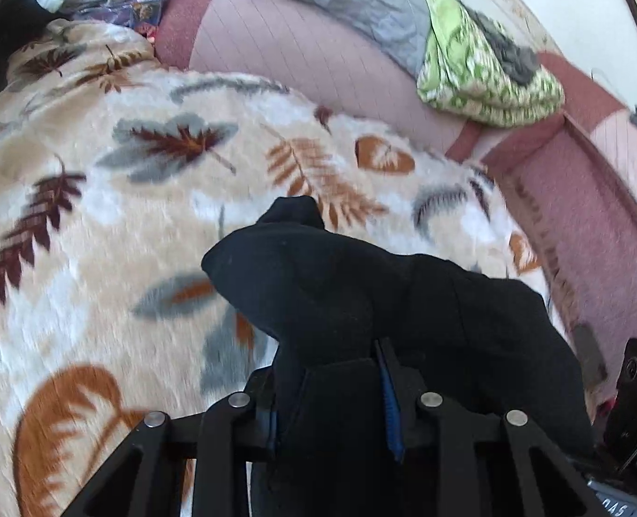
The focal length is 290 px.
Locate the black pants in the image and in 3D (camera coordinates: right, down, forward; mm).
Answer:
[383,301], at (26, 18, 114)

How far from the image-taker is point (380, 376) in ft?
0.297

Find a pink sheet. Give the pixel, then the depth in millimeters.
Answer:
(289, 50), 428 millimeters

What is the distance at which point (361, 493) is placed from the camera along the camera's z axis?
0.072 metres

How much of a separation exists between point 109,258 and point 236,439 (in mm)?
178

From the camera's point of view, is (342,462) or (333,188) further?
(333,188)

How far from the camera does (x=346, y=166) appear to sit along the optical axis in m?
0.378

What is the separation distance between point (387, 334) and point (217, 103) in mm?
378

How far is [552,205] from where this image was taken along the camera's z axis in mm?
595

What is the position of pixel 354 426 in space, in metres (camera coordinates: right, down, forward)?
(0.011, 0.055, 0.081)

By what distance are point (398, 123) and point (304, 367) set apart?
622 mm

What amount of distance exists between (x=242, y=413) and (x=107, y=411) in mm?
123

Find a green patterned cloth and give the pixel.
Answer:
[476,67]

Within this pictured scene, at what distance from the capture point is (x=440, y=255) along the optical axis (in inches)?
14.38

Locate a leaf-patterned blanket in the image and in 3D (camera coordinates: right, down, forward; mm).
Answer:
[102,180], at (-198, -73, 201)

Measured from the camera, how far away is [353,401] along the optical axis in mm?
85

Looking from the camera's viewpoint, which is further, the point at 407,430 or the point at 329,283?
the point at 329,283

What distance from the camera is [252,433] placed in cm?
7.0

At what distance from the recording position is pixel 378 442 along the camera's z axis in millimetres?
81

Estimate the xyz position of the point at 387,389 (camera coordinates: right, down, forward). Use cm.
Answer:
(2.3, 4.3, 8.6)

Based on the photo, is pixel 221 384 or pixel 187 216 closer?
pixel 221 384
